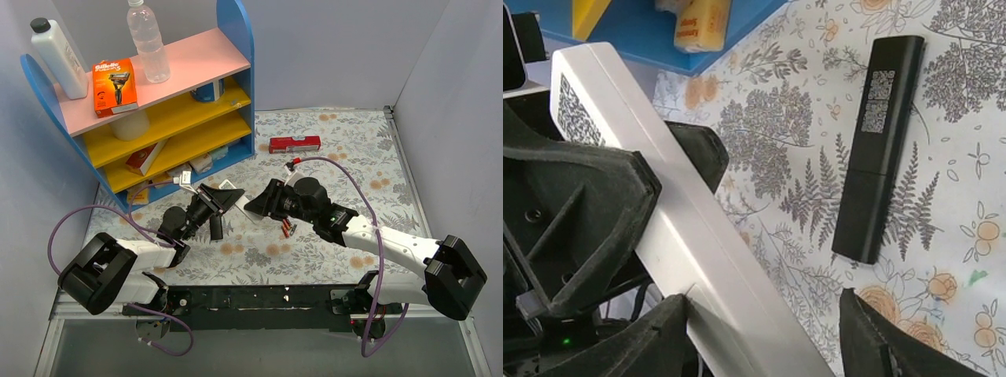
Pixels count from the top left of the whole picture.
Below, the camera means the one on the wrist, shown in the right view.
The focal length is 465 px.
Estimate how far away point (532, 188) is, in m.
0.183
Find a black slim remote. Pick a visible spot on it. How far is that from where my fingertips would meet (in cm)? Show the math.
Where the fingertips would meet: pixel (764, 304), depth ≈ 14.9 cm
Black slim remote: pixel (874, 134), depth ≈ 31.3 cm
Forward = object depth - fingertip depth = 31.3 - 14.9 = 16.4 cm
Right of the fingertips ≈ 7.3 cm
Down from the fingertips ≈ -9.4 cm
Total distance = √(forward² + right² + down²) = √(16.4² + 7.3² + (-9.4)²) = 20.3 cm
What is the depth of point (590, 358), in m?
0.092
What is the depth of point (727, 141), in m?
0.489
